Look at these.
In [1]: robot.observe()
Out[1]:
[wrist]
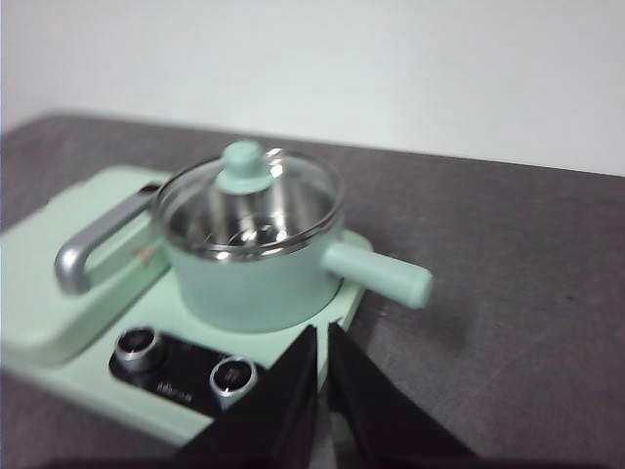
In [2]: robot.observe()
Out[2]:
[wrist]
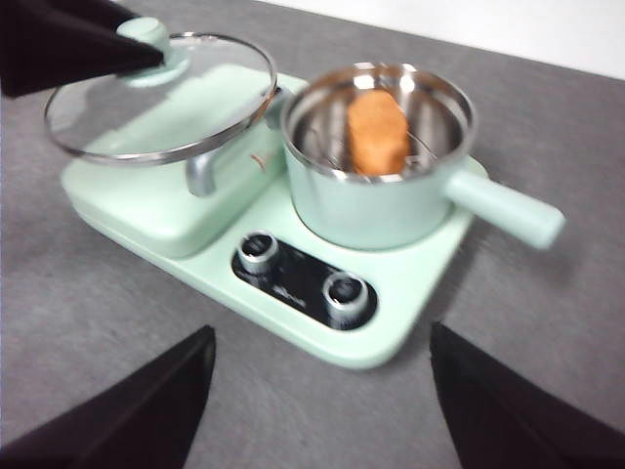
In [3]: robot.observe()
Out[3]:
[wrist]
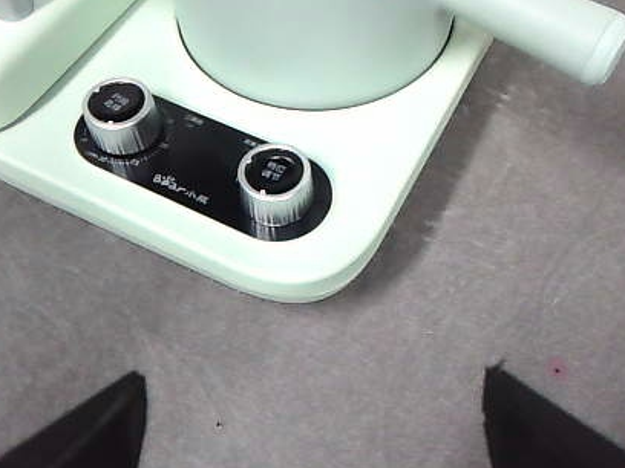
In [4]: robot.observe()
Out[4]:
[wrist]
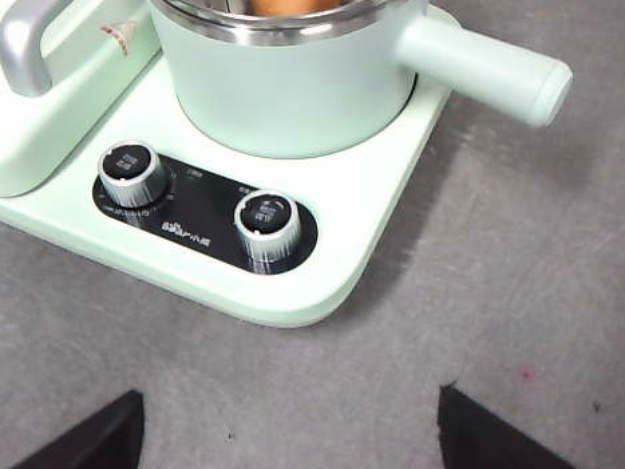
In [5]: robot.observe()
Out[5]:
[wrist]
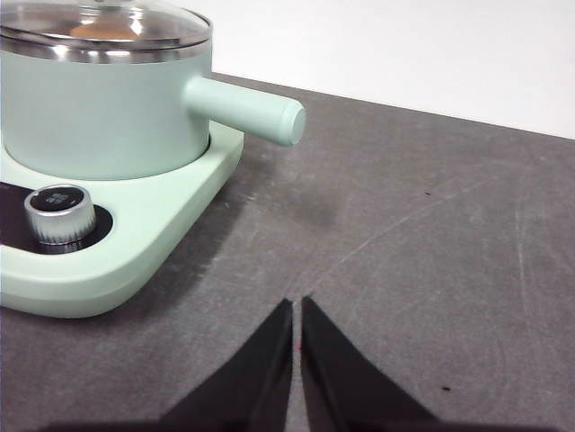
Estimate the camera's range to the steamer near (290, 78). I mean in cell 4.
Roughly 30.2 centimetres.
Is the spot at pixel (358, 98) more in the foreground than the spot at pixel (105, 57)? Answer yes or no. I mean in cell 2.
No
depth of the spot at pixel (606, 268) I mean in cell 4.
Estimated at 36.8 centimetres.
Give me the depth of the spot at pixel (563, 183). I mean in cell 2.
I'd estimate 49.4 centimetres.
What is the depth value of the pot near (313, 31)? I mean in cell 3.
That's 30.4 centimetres.
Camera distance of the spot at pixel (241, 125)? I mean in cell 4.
Roughly 33.6 centimetres.
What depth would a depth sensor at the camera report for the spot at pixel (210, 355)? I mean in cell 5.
About 24.3 centimetres from the camera.
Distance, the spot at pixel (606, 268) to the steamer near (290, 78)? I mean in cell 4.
Best guess: 22.0 centimetres.
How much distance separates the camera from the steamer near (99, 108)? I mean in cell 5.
25.3 centimetres.
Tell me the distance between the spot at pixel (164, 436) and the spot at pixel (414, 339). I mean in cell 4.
Looks like 14.9 centimetres.
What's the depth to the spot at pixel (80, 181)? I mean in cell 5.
It's 27.8 centimetres away.
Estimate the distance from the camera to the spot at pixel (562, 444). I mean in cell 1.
The spot at pixel (562, 444) sits about 33.9 centimetres away.
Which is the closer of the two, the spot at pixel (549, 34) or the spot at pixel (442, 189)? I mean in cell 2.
Closer: the spot at pixel (442, 189)
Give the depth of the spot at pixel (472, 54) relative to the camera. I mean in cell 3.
Depth: 36.9 centimetres.
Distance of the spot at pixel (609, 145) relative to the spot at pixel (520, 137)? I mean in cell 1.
roughly 12.1 centimetres
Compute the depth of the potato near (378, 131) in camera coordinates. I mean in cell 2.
The potato near (378, 131) sits about 35.7 centimetres away.
